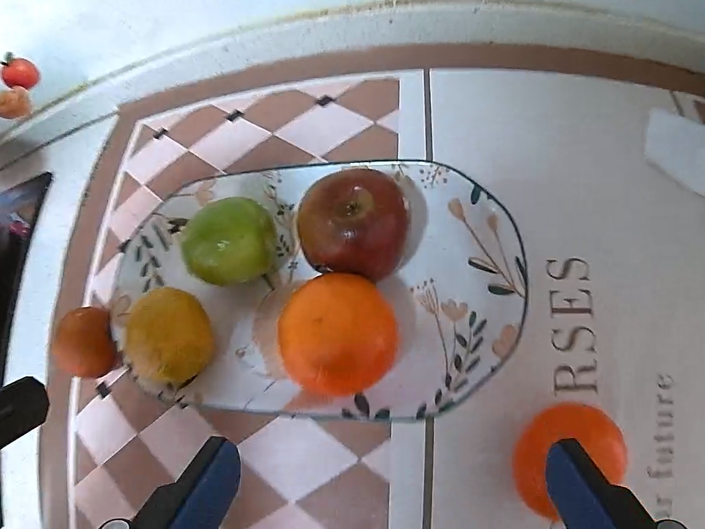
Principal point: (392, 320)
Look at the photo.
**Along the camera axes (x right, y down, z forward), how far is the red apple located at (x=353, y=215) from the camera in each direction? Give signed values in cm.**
(-1.8, -5.6, 20.8)

